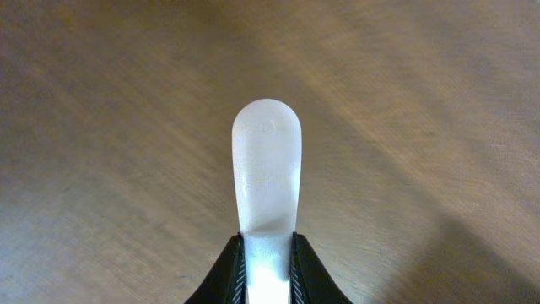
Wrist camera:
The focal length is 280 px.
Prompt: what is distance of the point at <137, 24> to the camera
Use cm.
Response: About 17 cm.

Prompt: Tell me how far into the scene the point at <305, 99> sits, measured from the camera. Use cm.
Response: Maybe 18 cm.

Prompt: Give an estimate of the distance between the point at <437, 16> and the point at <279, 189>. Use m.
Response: ~0.18 m

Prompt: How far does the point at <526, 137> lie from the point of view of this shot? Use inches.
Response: It's roughly 8 in from the lens.

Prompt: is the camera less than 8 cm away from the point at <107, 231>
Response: no

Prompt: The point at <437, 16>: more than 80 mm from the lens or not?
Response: yes

